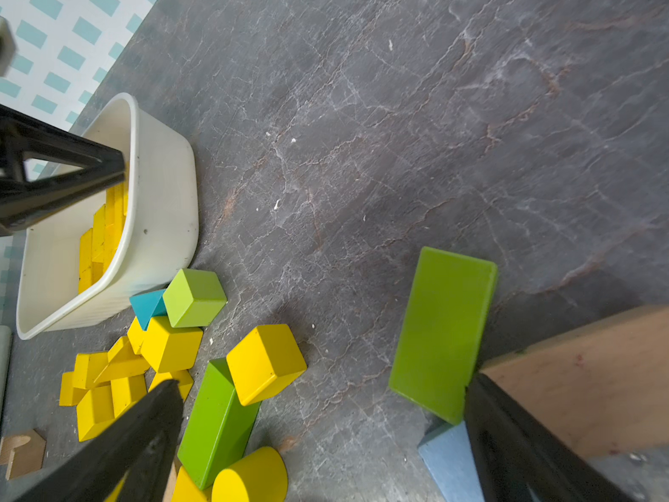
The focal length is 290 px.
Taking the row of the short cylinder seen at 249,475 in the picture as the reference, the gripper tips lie above it.
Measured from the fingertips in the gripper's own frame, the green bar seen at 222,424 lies 2 in to the left, 3 in down and 2 in forward.
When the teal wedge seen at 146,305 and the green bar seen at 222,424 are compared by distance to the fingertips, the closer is the green bar.
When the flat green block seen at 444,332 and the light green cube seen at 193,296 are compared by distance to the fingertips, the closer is the flat green block.
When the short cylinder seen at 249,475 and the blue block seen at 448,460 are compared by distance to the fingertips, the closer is the blue block.
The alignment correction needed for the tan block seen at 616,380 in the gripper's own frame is 3 in to the right and 1 in up.
